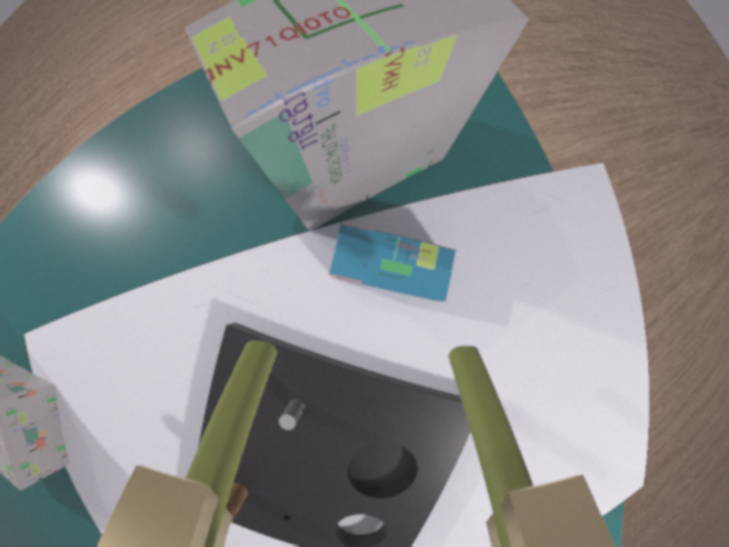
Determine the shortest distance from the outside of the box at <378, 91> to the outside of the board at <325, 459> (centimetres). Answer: 7.4
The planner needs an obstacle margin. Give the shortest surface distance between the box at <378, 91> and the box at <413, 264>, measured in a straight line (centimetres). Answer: 1.2
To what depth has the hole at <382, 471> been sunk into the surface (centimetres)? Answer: 1.2
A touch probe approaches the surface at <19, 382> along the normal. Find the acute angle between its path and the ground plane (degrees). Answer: 0
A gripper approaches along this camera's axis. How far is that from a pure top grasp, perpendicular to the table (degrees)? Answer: 4
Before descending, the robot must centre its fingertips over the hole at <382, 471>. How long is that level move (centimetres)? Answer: 9.5
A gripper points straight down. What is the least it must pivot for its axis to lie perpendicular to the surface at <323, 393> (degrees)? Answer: 0
